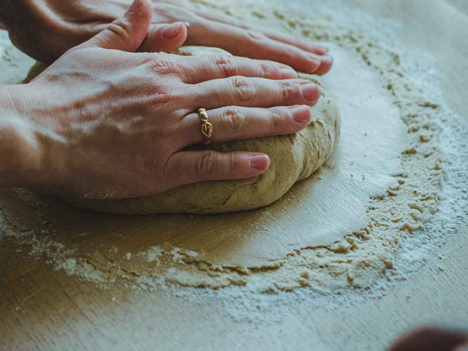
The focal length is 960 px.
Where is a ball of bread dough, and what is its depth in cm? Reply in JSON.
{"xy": [246, 191], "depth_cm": 53.1}
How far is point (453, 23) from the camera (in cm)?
66.1
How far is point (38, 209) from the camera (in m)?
0.541
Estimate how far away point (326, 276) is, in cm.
51.1
